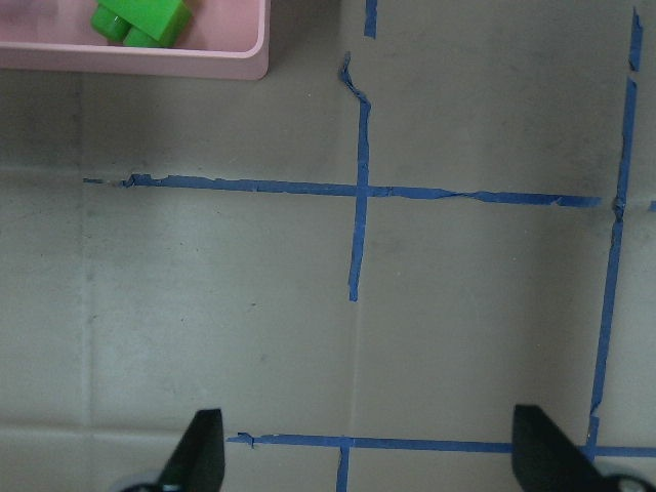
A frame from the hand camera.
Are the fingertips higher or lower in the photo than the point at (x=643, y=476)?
In the photo, the fingertips appear higher than the point at (x=643, y=476).

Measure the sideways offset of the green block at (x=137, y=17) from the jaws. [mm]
From here, 167 millimetres left.

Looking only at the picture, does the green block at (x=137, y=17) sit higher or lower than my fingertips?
The green block at (x=137, y=17) is higher in the picture.

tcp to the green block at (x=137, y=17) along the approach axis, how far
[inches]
Something like 9.6 inches.

